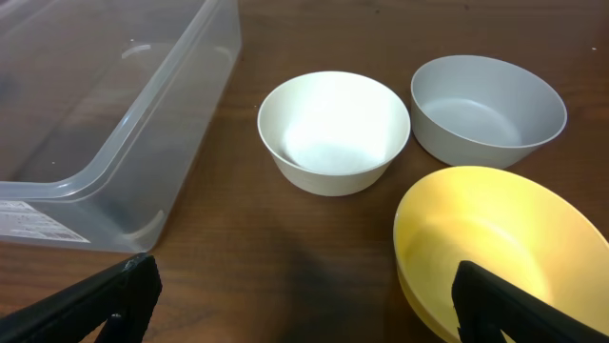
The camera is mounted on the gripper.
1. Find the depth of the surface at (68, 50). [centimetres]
32.0
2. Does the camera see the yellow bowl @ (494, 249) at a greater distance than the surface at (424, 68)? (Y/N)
N
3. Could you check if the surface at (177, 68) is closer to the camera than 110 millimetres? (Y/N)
N
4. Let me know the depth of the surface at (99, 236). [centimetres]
20.0
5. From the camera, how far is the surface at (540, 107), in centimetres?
26.3
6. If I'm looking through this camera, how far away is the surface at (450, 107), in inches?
12.3
